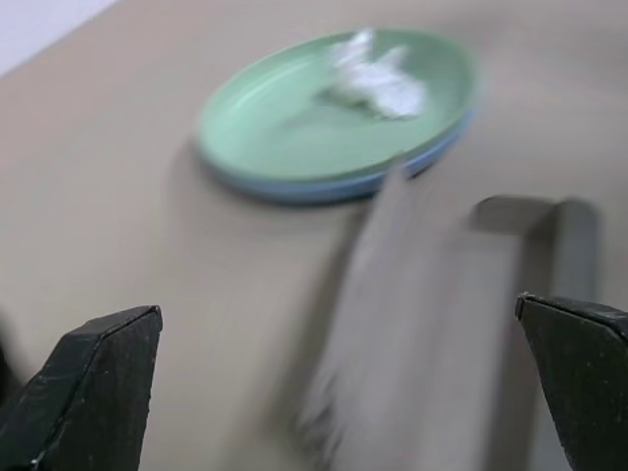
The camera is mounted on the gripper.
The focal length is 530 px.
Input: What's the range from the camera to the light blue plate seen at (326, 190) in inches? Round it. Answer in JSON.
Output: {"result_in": 12}
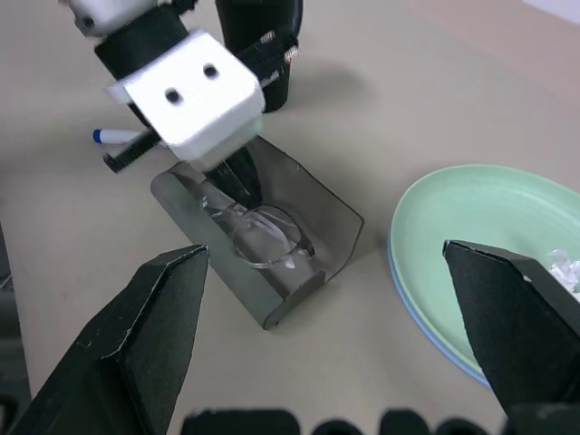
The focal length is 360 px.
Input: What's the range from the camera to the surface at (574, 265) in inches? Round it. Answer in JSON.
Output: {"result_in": 10}
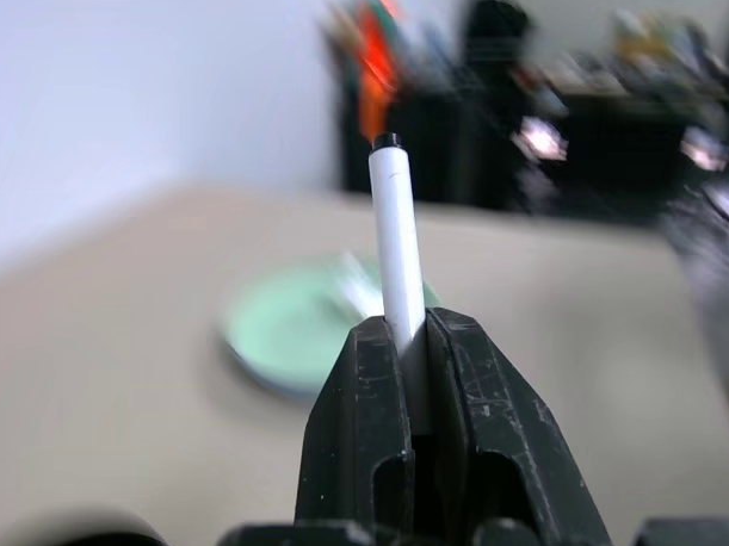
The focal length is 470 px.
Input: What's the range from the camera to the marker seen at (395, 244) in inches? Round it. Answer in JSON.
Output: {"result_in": 4}
